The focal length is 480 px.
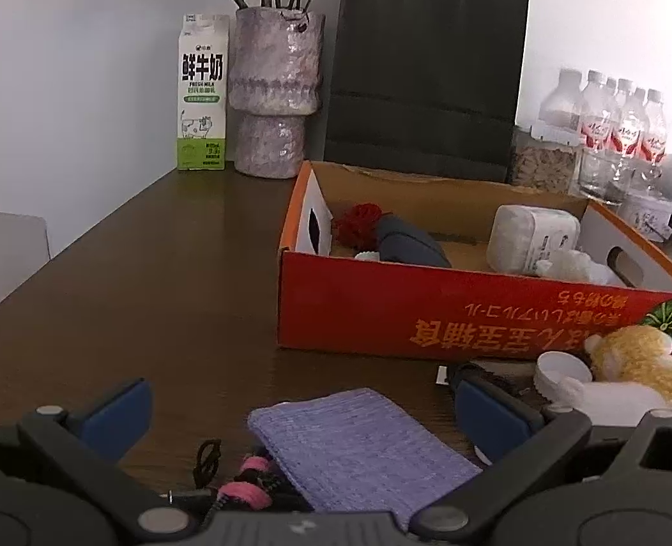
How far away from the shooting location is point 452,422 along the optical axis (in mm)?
264

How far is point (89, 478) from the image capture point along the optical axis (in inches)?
2.54

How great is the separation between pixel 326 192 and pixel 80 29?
58.8 cm

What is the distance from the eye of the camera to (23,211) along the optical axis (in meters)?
0.84

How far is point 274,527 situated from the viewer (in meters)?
0.06

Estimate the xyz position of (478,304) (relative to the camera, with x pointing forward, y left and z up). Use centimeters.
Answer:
(29.0, -8.9, -2.0)

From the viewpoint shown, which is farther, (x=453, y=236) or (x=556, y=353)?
(x=453, y=236)

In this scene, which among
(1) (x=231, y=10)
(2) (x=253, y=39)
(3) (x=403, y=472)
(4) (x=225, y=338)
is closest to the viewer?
(3) (x=403, y=472)

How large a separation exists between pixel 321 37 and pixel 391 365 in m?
0.48

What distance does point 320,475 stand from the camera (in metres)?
0.19

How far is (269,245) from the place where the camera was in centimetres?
45.9

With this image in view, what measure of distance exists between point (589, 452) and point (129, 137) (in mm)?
840

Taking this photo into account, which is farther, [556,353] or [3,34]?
[3,34]

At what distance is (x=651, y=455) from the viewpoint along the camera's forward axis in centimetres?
7.7

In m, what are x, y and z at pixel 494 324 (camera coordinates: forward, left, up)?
(0.298, -0.103, -0.033)

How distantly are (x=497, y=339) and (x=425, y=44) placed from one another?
17.05 inches

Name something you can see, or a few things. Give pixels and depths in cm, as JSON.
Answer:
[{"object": "folded purple cloth", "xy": [360, 449], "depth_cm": 22.0}, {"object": "milk carton", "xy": [201, 91], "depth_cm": 62.4}, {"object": "black paper bag", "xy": [427, 71], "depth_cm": 58.2}]

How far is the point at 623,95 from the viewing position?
0.63 meters
